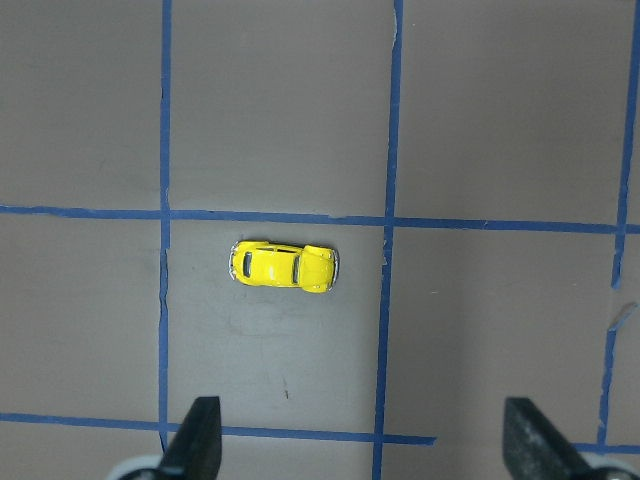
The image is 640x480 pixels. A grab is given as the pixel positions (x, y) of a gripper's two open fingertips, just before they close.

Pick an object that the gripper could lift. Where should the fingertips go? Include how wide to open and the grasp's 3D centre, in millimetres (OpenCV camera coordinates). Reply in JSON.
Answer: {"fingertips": [[281, 292], [287, 235]], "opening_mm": 61, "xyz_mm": [-40, 24, 491]}

